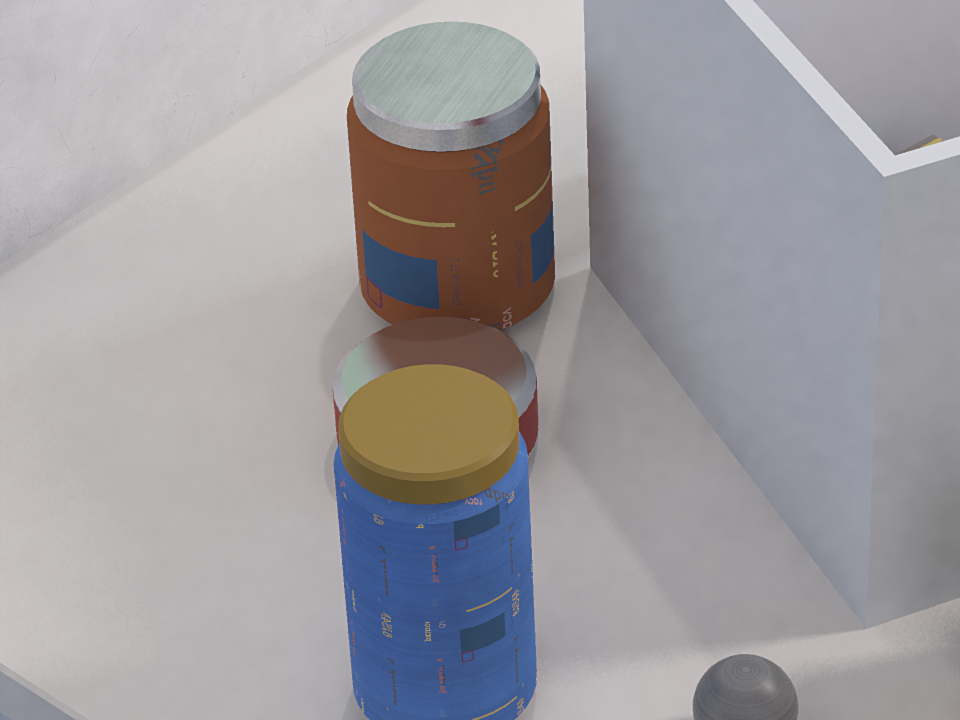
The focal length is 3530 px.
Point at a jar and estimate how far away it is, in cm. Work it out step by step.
Location: (452, 176)
Edge pixels: (445, 22), (455, 317)
Size in pixels = √((455 - 445)² + (317 - 22)²) = 295 px
Actual size ≈ 12.7 cm
Distance from the camera = focal length · actual size / size in pixels = 3530 · 12.7 / 295 = 152.0 cm
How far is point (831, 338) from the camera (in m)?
1.338
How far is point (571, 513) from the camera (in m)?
1.449
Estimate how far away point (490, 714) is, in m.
1.337
